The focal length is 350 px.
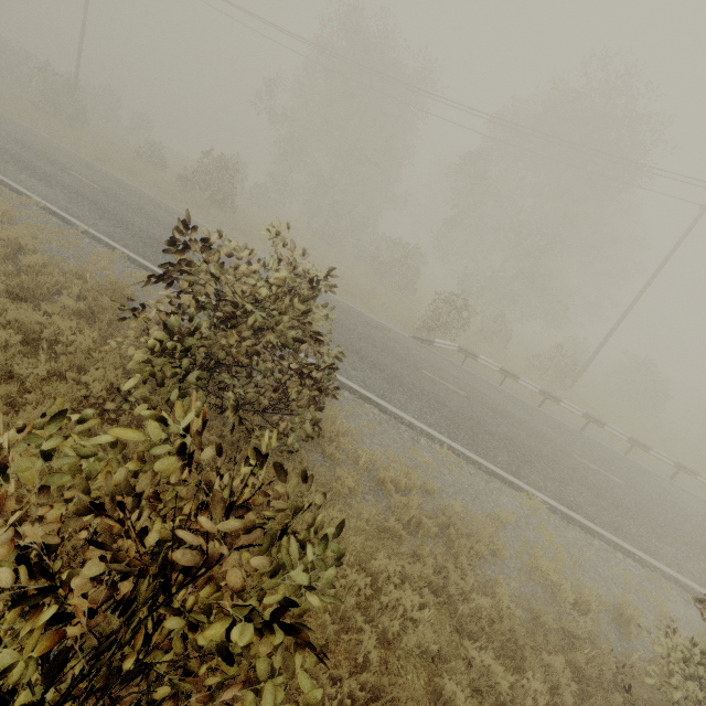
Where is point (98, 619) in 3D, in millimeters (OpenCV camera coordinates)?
(-1313, 1375, 1822)

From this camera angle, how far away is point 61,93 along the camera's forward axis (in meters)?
26.1

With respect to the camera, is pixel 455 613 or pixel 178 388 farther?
pixel 455 613

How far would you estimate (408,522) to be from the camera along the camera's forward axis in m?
6.54

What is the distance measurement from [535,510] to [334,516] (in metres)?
5.82

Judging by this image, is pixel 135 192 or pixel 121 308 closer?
pixel 121 308

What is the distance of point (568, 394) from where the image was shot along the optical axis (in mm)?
20672

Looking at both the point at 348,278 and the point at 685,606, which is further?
the point at 348,278

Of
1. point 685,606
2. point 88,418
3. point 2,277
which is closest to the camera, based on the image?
point 88,418

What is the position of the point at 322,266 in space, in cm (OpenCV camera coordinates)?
(-184, -526, 2144)

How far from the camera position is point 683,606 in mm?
7883

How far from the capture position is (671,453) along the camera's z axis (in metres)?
18.2

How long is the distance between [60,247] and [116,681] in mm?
11640

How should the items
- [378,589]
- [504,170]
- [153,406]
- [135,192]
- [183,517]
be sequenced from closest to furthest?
[183,517] → [153,406] → [378,589] → [135,192] → [504,170]

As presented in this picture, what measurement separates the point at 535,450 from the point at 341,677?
9.24m

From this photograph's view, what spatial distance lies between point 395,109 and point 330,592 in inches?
1257

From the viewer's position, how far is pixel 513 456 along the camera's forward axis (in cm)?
1020

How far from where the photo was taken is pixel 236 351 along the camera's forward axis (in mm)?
5973

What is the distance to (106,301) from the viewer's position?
24.9 feet

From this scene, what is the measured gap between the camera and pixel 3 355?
5609 mm
